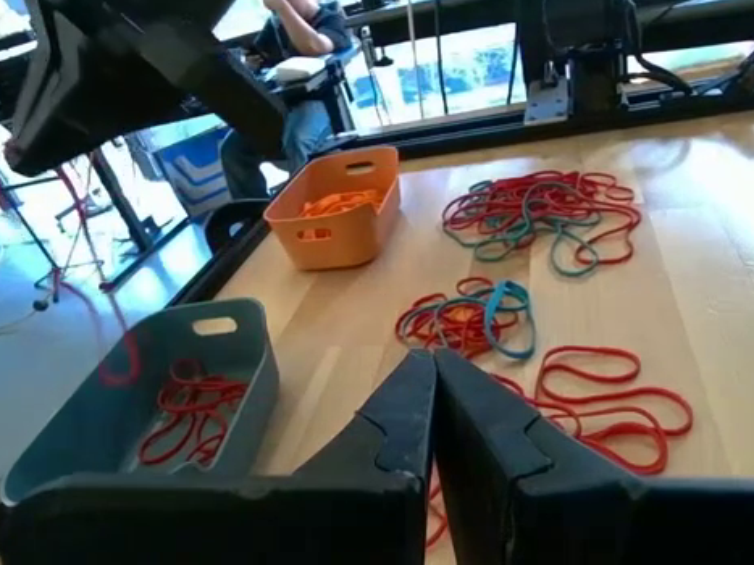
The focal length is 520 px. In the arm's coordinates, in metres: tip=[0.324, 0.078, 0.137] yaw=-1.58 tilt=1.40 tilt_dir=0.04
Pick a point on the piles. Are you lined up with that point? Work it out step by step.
Piles: at (502, 299)
Spot straight below the gripper: below the image
Error right in the image ~ 0.038 m
Error up in the image ~ 0.234 m
Image right, in the arm's axes = (cos(yaw), sin(yaw)) = (cos(-1.58), sin(-1.58)) = (-0.009, -1.000)
Image up, in the arm's axes = (-sin(yaw), cos(yaw)) = (1.000, -0.009)
Move = error right * image right + error up * image up = 0.038 * (-0.009, -1.000) + 0.234 * (1.000, -0.009) = (0.234, -0.040) m
Target = tip + move = (0.324, 0.078) + (0.234, -0.040) = (0.558, 0.038) m
Length of the move = sqrt(0.234**2 + (-0.040)**2) = 0.237 m
Lined up (within 0.02 m)? 0.237 >= 0.02, so no
